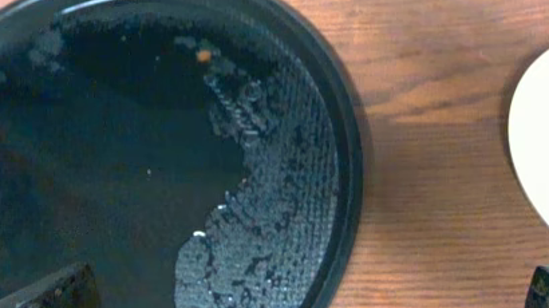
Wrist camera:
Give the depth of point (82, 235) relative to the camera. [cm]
31.1 centimetres
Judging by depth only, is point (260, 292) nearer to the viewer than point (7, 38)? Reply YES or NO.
YES
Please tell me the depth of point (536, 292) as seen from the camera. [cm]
8.6 centimetres
